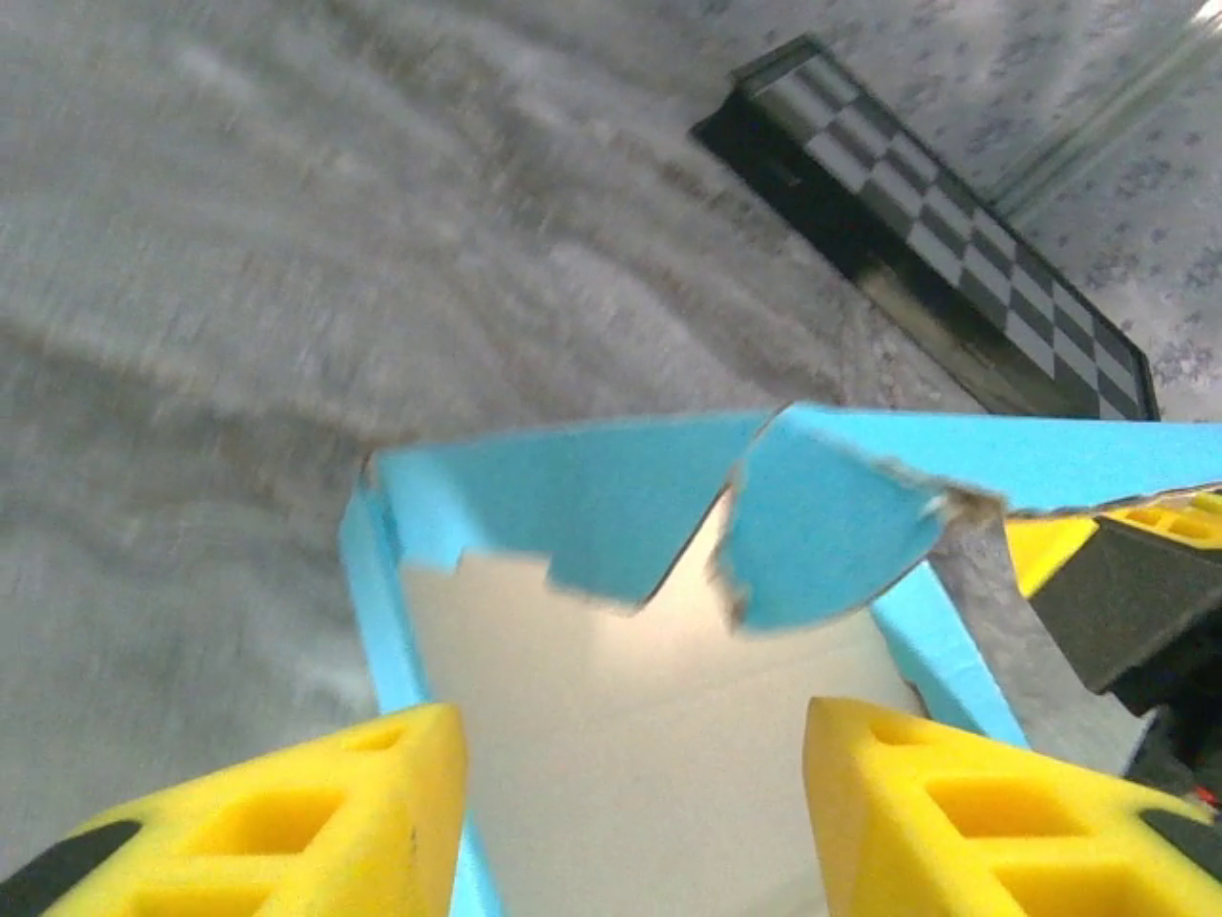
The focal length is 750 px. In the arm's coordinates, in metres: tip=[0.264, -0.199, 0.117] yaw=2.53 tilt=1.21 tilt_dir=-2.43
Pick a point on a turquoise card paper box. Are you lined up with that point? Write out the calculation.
Turquoise card paper box: pixel (837, 497)
Where the gripper would land, going straight down: (372, 876)
Error right in the image ~ 0.000 m
Error up in the image ~ 0.014 m
Image right, in the arm's axes = (cos(yaw), sin(yaw)) = (cos(2.53), sin(2.53)) = (-0.819, 0.574)
Image up, in the arm's axes = (-sin(yaw), cos(yaw)) = (-0.574, -0.819)
Move = error right * image right + error up * image up = 0.000 * (-0.819, 0.574) + 0.014 * (-0.574, -0.819) = (-0.008, -0.011) m
New position = tip + move = (0.264, -0.199) + (-0.008, -0.011) = (0.256, -0.210) m
Length of the move = sqrt((-0.008)**2 + (-0.011)**2) = 0.014 m
Lined up (within 0.02 m)? 0.014 < 0.02, so yes
